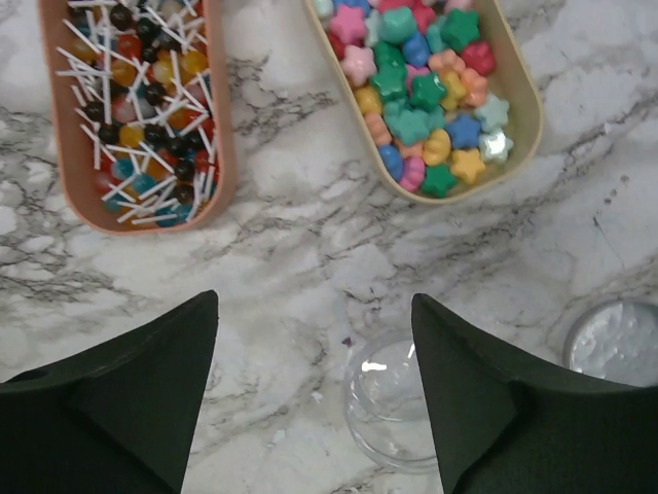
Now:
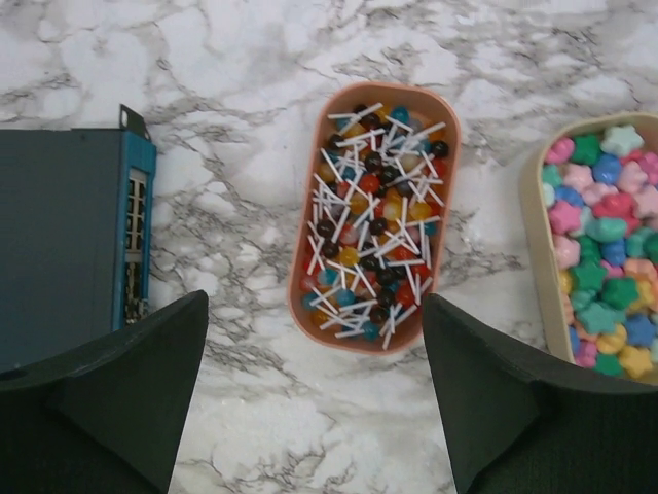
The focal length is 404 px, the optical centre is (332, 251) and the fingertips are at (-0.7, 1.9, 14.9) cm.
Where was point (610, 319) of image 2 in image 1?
[420, 121]
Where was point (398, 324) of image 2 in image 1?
[206, 196]
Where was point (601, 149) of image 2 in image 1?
out of view
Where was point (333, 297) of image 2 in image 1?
[130, 187]
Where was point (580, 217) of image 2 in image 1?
[365, 21]
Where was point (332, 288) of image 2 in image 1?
[128, 178]
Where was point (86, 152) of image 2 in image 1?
out of view
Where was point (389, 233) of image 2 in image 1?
[169, 98]
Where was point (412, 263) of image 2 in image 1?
[200, 123]
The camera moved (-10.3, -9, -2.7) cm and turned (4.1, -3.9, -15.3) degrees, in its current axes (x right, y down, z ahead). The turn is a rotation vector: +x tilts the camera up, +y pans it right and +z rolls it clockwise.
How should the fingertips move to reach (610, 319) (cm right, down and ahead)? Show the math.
Same point in image 1: (420, 121)
Lens distortion: small
Corrected for the turn = (420, 121) rotated by (-4.1, 3.9, 15.3) degrees = (475, 181)
Parallax in y = 181 − 319 = -138 px
Pixels from centre = 181 − 251 = -70 px
Depth = (focal length × move down − pixels from centre × move ahead) ÷ parallax = (404 × (-9) − (-70) × (-2.7)) ÷ (-138) = (-3636 − 189) ÷ (-138) = -3825 ÷ (-138) = 27.7 cm
Right of the camera ≈ 19.3 cm
Down from the camera ≈ 4.7 cm
Offset = (right, down, depth) − fingertips = (19.3, 4.7, 27.7) − (-0.7, 1.9, 14.9) = (20.0, 2.8, 12.8) cm
Is that point where the fingertips would close? no
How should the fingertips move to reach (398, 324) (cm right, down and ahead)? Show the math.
Same point in image 1: (206, 196)
Lens distortion: small
Corrected for the turn = (206, 196) rotated by (-4.1, 3.9, 15.3) degrees = (251, 199)
Parallax in x = 251 − 398 = -147 px
Pixels from centre = 251 − 332 = -81 px
Depth = (focal length × move right − pixels from centre × move ahead) ÷ parallax = (404 × (-10.3) − (-81) × (-2.7)) ÷ (-147) = (-4161.2 − 218.7) ÷ (-147) = -4379.9 ÷ (-147) = 29.8 cm
Right of the camera = (x − centre x) × depth ÷ focal length = (398 − 332) × 29.8 ÷ 404 = 4.9 cm
Down from the camera = (y − centre y) × depth ÷ focal length = (324 − 251) × 29.8 ÷ 404 = 5.4 cm
Offset = (right, down, depth) − fingertips = (4.9, 5.4, 29.8) − (-0.7, 1.9, 14.9) = (5.6, 3.5, 14.9) cm
Is that point where the fingertips would close? no
